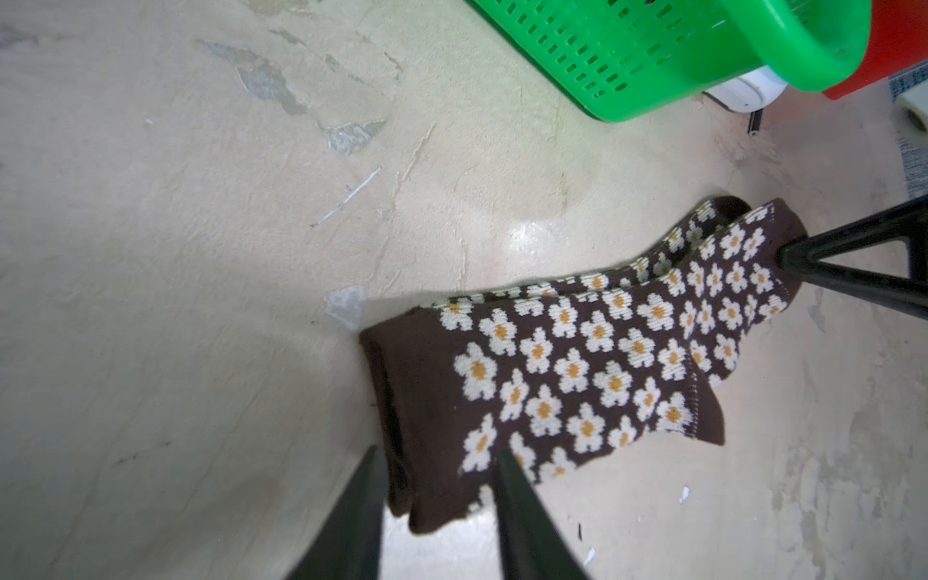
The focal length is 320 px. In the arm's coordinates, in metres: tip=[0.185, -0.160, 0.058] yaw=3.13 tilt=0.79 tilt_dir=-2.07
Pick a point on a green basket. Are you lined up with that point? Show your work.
Green basket: at (630, 55)
Going straight down, the gripper lands at: (415, 441)
Error right in the image ≈ 0.092 m
Error up in the image ≈ 0.163 m
Image right, in the arm's axes = (cos(yaw), sin(yaw)) = (cos(3.13), sin(3.13)) = (-1.000, 0.012)
Image up, in the arm's axes = (-sin(yaw), cos(yaw)) = (-0.012, -1.000)
Move = error right * image right + error up * image up = 0.092 * (-1.000, 0.012) + 0.163 * (-0.012, -1.000) = (-0.094, -0.162) m
Goal = tip + move = (0.185, -0.160) + (-0.094, -0.162) = (0.091, -0.322) m
Distance to move = sqrt((-0.094)^2 + (-0.162)^2) = 0.187 m
Lined up (within 0.02 m)? 0.187 >= 0.02, so no
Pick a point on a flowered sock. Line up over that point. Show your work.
Flowered sock: at (556, 377)
Going straight down, the gripper lands at: (415, 441)
Error right in the image ≈ 0.073 m
Error up in the image ≈ 0.020 m
Image right, in the arm's axes = (cos(yaw), sin(yaw)) = (cos(3.13), sin(3.13)) = (-1.000, 0.012)
Image up, in the arm's axes = (-sin(yaw), cos(yaw)) = (-0.012, -1.000)
Move = error right * image right + error up * image up = 0.073 * (-1.000, 0.012) + 0.020 * (-0.012, -1.000) = (-0.073, -0.019) m
Goal = tip + move = (0.185, -0.160) + (-0.073, -0.019) = (0.112, -0.179) m
Distance to move = sqrt((-0.073)^2 + (-0.019)^2) = 0.075 m
Lined up before moving (within 0.02 m)? 0.075 >= 0.02, so no
